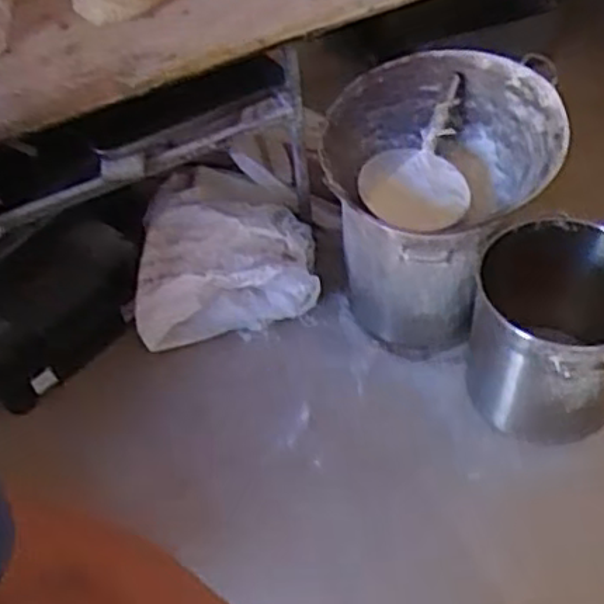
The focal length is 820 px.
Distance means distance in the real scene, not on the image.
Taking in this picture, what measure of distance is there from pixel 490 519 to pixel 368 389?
1.271 ft

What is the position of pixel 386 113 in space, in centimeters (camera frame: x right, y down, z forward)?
(19.1, -42.6, 186.0)

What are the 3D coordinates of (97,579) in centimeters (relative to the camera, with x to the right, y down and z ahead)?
(-12.5, 17.0, 50.3)

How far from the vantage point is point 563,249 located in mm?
1684

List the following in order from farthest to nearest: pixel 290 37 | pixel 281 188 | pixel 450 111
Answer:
pixel 281 188 → pixel 450 111 → pixel 290 37

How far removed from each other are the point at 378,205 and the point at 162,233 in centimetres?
51.9

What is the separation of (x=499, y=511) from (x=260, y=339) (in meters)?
0.66

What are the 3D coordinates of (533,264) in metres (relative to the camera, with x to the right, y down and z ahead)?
(0.483, -0.078, 1.726)

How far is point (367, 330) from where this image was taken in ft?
6.22

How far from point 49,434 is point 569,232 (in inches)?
47.02

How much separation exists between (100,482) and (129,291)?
43.5cm

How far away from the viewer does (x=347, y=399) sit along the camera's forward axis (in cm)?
187.9

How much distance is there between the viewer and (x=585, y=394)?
1.58 m

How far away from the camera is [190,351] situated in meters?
1.92

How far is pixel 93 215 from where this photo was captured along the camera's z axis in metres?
1.94

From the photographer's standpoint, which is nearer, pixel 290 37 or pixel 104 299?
pixel 290 37

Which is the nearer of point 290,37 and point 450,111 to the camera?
point 290,37

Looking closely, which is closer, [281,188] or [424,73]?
[424,73]

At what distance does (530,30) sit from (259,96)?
1162 mm

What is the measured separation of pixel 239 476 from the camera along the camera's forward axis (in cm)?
185.2

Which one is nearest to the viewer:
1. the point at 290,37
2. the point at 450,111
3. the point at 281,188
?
the point at 290,37

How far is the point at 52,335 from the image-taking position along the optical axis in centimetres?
183.1

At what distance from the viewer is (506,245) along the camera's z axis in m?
1.72
